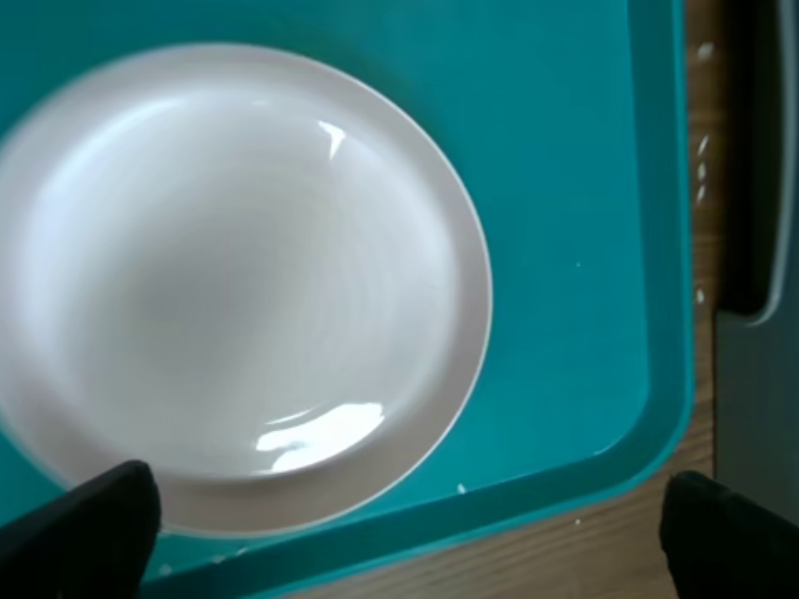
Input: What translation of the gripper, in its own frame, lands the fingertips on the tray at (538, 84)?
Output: Right by 51 mm; up by 55 mm; forward by 160 mm.
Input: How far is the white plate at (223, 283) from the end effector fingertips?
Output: 141 mm.
